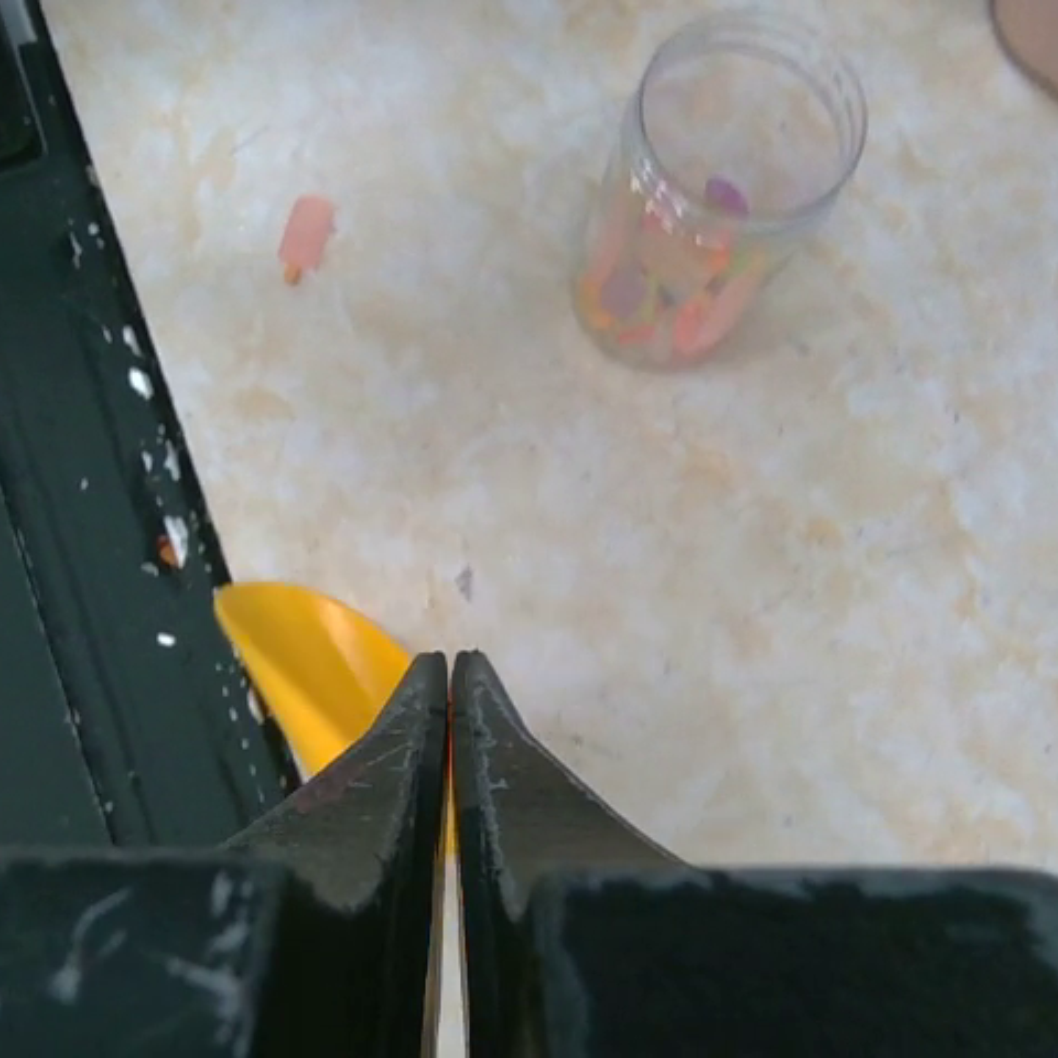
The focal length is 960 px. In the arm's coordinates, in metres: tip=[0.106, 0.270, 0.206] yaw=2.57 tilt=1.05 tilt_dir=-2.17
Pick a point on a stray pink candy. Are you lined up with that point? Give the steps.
Stray pink candy: at (311, 214)
Spot straight below the gripper: (436, 692)
Gap right in the image ≈ -0.050 m
Gap up in the image ≈ 0.181 m
Image right, in the arm's axes = (cos(yaw), sin(yaw)) = (cos(2.57), sin(2.57)) = (-0.841, 0.541)
Image up, in the arm's axes = (-sin(yaw), cos(yaw)) = (-0.541, -0.841)
Move = gap right × image right + gap up × image up = -0.050 × (-0.841, 0.541) + 0.181 × (-0.541, -0.841) = (-0.056, -0.179) m
Target = tip + move = (0.106, 0.270) + (-0.056, -0.179) = (0.050, 0.091) m
Distance to move = √((-0.056)² + (-0.179)²) = 0.188 m
Lined up (within 0.02 m)? 0.188 ≥ 0.02, so no
